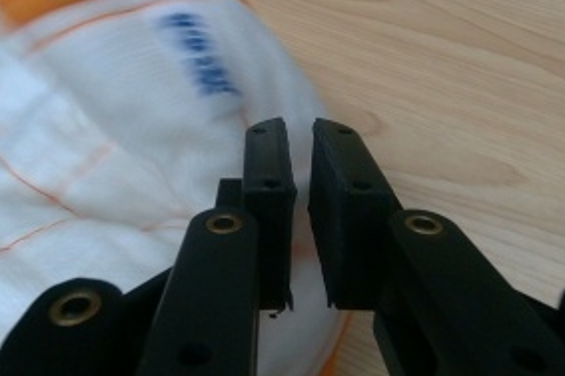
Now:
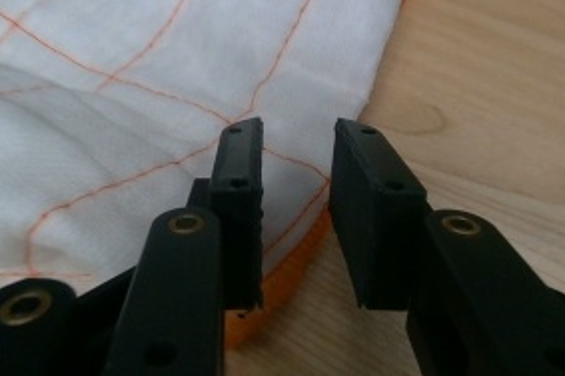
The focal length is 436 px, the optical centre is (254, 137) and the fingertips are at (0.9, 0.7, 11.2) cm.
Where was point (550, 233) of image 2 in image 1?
[469, 209]
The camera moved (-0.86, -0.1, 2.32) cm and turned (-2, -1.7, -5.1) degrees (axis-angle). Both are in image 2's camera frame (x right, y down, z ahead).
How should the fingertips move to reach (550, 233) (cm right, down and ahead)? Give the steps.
Match in image 1: (469, 209)
Lens distortion: small
With the camera's turn undone = (469, 209) rotated by (2, 1.7, 5.1) degrees = (477, 214)
Disparity in x = 477 - 550 = -73 px
Pixels from centre = 477 - 254 = 223 px
Depth = (focal length · move right - pixels from centre · move ahead) / disparity = (436 · (-0.86) - 223 · 2.32) / (-73) = (-374.96 - 517.36) / (-73) = -892.32 / (-73) = 12.2 cm
Right of the camera = (x - centre x) · depth / focal length = (550 - 254) · 12.2 / 436 = 8.3 cm
Down from the camera = (y - centre y) · depth / focal length = (233 - 137) · 12.2 / 436 = 2.7 cm
From the fingertips = (right, down, depth) - fingertips = (8.3, 2.7, 12.2) - (0.9, 0.7, 11.2) = (7.4, 2.0, 1.0) cm
Would the fingertips close on that exact spot? no
